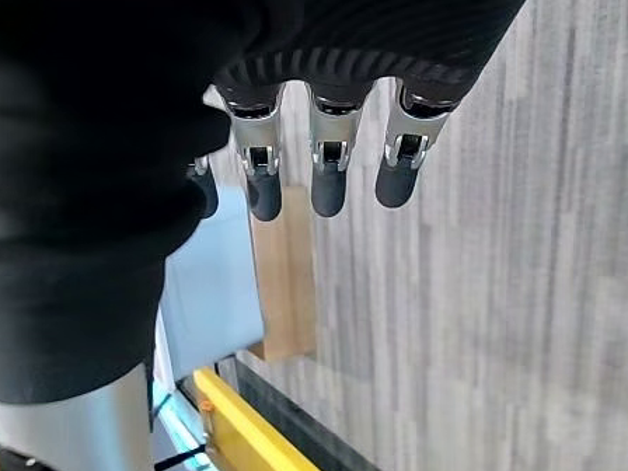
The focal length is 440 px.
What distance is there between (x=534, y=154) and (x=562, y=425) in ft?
1.24

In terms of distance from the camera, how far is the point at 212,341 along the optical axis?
35.31 inches

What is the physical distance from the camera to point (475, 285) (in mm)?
684

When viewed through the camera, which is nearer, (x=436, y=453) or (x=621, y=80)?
(x=621, y=80)

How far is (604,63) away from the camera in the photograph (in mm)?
498

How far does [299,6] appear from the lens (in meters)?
0.06

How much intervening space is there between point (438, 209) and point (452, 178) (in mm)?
55

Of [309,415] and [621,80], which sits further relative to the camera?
[309,415]

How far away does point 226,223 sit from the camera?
0.90 metres

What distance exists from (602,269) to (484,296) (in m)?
0.17

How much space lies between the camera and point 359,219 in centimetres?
86.0

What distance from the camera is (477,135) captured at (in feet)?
2.07

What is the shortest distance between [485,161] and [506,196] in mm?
57

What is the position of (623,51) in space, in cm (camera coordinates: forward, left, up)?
(48.3, -31.9, 18.9)

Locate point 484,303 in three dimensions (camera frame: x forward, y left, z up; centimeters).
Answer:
(67.8, -26.1, -10.5)

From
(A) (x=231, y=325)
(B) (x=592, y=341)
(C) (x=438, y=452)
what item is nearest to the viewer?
(B) (x=592, y=341)

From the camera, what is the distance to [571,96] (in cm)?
53.0

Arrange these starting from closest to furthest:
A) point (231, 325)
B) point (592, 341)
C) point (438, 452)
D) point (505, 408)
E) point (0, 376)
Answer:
point (0, 376)
point (592, 341)
point (505, 408)
point (438, 452)
point (231, 325)

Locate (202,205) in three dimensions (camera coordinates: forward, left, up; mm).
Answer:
(68, 17, 5)

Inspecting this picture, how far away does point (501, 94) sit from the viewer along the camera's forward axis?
0.60 meters

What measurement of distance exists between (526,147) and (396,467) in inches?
27.71

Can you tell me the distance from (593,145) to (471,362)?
0.37 meters

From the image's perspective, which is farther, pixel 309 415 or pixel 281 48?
pixel 309 415
